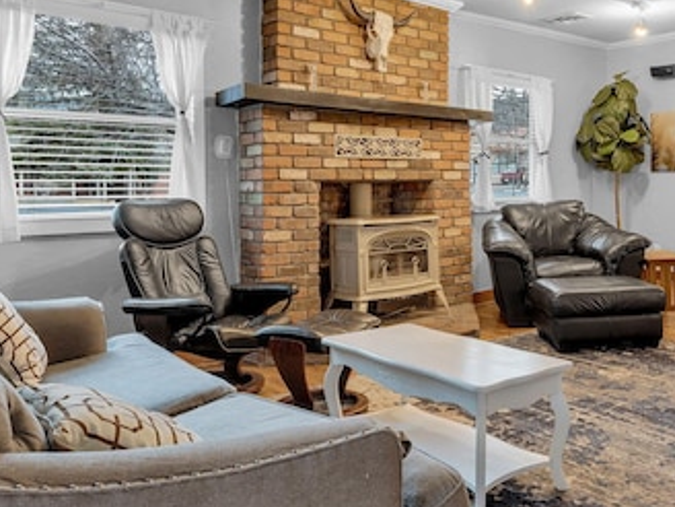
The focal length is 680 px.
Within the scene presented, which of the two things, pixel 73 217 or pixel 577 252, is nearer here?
pixel 73 217

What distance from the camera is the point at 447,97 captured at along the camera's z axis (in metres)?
5.54

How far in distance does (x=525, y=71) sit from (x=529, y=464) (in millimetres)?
4749

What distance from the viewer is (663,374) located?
355 centimetres

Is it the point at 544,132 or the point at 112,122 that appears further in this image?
the point at 544,132

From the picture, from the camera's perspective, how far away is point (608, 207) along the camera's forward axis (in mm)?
6902

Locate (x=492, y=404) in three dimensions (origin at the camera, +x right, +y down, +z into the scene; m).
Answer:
(0.50, 0.47, 2.12)

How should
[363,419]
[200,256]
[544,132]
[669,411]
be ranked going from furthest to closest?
[544,132]
[200,256]
[669,411]
[363,419]

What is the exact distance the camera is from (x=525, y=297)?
474 centimetres

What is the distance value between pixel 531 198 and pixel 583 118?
1.13 metres

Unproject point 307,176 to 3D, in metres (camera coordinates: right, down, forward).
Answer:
(-0.18, -0.53, 4.65)

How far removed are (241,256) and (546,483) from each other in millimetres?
2829

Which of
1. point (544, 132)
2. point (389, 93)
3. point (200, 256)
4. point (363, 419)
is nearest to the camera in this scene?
point (363, 419)

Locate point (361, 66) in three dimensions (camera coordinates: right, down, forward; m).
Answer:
(0.19, -1.37, 4.92)

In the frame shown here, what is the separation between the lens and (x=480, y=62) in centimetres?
589

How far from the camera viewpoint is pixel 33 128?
13.2 feet

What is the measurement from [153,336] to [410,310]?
2.33m

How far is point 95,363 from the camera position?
263 cm

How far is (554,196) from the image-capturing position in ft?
21.2

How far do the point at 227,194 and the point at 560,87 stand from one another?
368 cm

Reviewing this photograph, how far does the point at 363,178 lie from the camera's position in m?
4.94

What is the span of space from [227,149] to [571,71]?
12.6 ft
